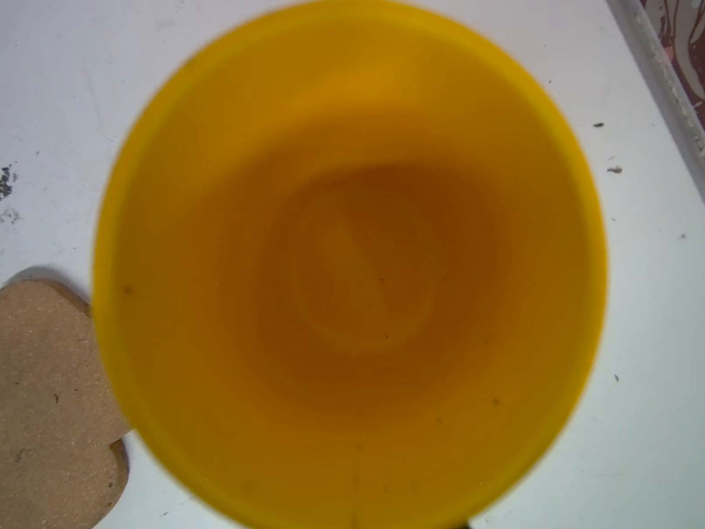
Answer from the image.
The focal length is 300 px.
Query: Distance from pixel (610, 22) to pixel (24, 439) (inches)? Round it.
Result: 14 inches
Query: Find the distance between pixel (134, 18) and pixel (50, 462). (Unit: inches) Round it.
Result: 8 inches
Query: How far away does pixel (660, 280) sit from the point where this was shot (inches)? Round it.
Result: 6 inches
Query: How much distance lies between pixel (671, 314) and pixel (500, 512), point to point (inches)? Round it.
Result: 5 inches
Query: Can you tell how far pixel (500, 512) is from the camera (inches)? Round it.
Result: 6 inches
Query: I want to know how far pixel (24, 439) is from the camera. (Unit: inches) Round it.
Result: 6 inches
